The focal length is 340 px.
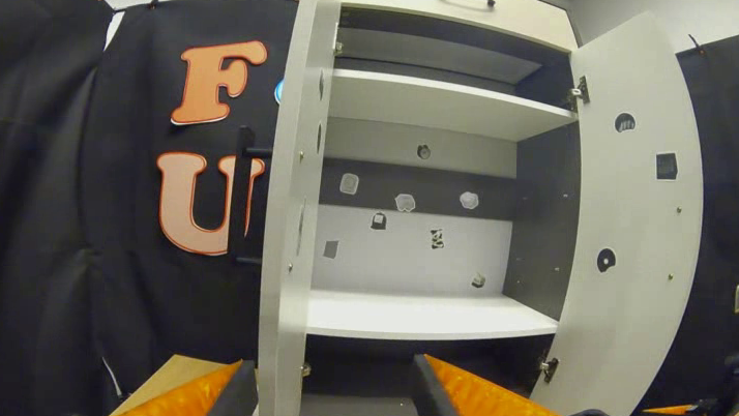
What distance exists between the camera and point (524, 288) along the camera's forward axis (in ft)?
2.226

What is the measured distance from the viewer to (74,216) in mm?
685

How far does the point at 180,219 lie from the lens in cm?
81.1

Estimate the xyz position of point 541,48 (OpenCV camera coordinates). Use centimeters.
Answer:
(37.6, -38.0, 55.6)

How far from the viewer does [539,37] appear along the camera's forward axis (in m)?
0.532

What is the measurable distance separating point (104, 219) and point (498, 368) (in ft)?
3.850

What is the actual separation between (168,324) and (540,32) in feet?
4.222

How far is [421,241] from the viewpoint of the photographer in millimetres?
764

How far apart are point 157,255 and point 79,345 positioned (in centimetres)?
43.0

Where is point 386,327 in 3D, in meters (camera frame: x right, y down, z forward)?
(0.029, 0.206, 0.474)

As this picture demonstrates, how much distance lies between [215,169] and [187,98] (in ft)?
0.889

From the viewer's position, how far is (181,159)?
0.812 meters

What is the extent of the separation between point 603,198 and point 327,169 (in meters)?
0.566

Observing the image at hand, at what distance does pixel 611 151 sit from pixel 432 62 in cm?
49.2

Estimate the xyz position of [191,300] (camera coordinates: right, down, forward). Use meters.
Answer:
(-0.499, 0.302, 0.809)

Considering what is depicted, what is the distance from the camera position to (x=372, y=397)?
538mm

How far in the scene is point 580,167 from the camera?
1.738ft

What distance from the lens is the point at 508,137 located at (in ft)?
2.478
